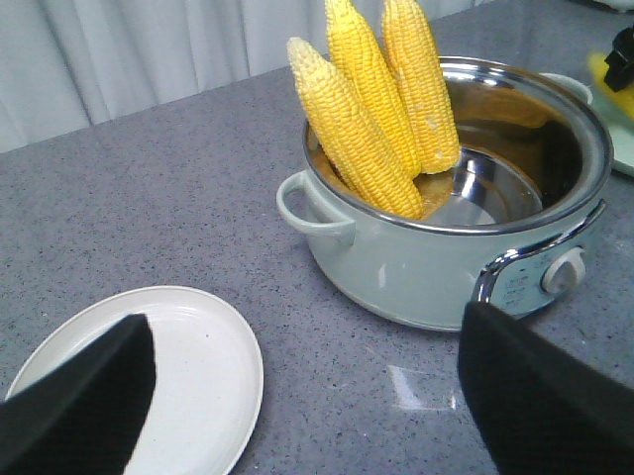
**Considering only down and up in the image, which one backs the gripper off from the white plate at (x=203, y=413)?**
Up

**From the corn at (x=355, y=143), in which camera directions and by how much does the white plate at (x=203, y=413) lie? Left/right, up/down, forward/back please. Use mm.**
Left by 116 millimeters / down by 207 millimeters / back by 7 millimeters

